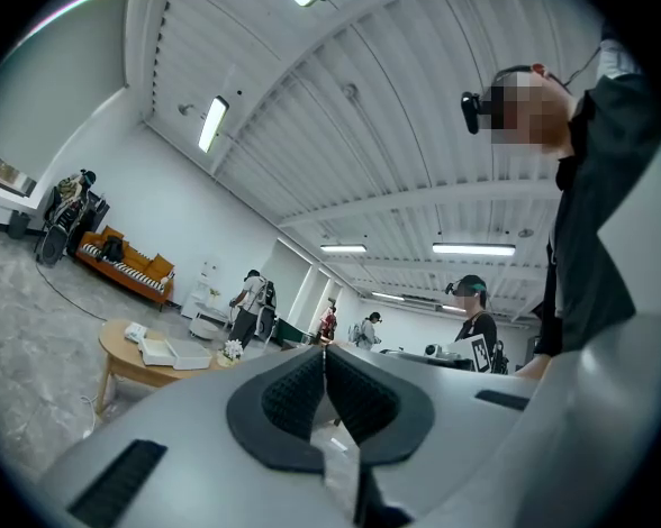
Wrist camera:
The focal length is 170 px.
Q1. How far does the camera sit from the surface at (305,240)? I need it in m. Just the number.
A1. 4.83

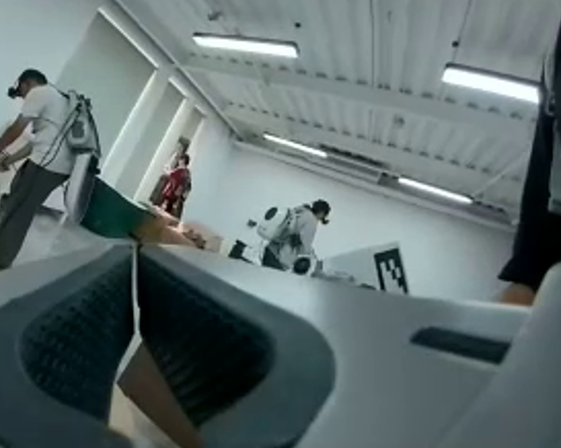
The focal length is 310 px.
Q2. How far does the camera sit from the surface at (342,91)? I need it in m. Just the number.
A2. 3.69

